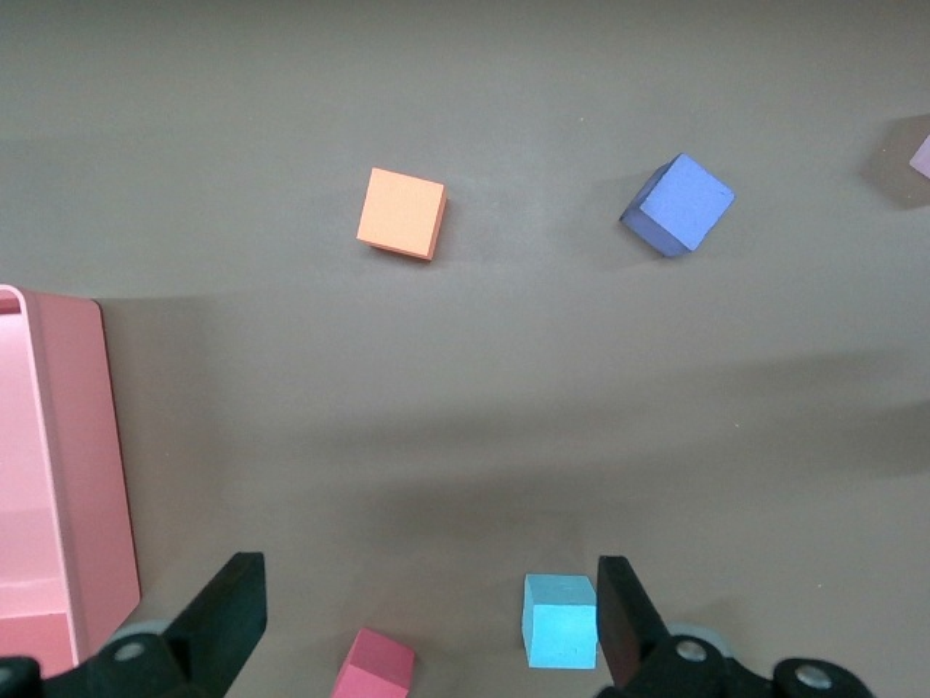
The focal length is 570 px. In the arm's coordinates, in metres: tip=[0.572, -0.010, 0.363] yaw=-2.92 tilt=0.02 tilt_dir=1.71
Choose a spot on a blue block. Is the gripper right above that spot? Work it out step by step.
Blue block: at (683, 199)
Where the gripper would land: (459, 378)
Error right in the picture ≈ 0.186 m
Error up in the picture ≈ 0.150 m
Picture right, in the arm's axes = (cos(yaw), sin(yaw)) = (cos(-2.92), sin(-2.92)) = (-0.976, -0.220)
Picture up, in the arm's axes = (-sin(yaw), cos(yaw)) = (0.220, -0.976)
Move = error right · picture right + error up · picture up = 0.186 · (-0.976, -0.220) + 0.150 · (0.220, -0.976) = (-0.149, -0.187) m
New position = tip + move = (0.572, -0.010) + (-0.149, -0.187) = (0.423, -0.197) m
Length of the move = √((-0.149)² + (-0.187)²) = 0.239 m
Lined up (within 0.02 m)? 0.239 ≥ 0.02, so no
